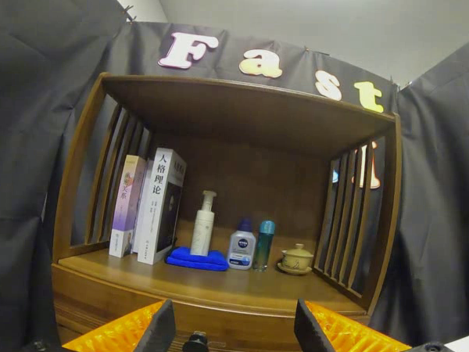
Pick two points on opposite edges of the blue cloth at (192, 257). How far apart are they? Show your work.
Actual size ≈ 12.7 cm
Edge pixels: (168, 255), (226, 262)
Size in pixels = √((226 − 168)² + (262 − 255)²) = 58 px
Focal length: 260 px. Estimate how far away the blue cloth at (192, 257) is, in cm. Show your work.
Distance from the camera = focal length × actual size / size in pixels = 260 × 12.7 / 58 = 56.9 cm
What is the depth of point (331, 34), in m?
1.346
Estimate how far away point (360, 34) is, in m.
1.307
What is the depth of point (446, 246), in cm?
79.4
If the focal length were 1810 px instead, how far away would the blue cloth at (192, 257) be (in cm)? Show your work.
Distance from the camera = focal length × actual size / size in pixels = 1810 × 12.7 / 58 = 396.3 cm
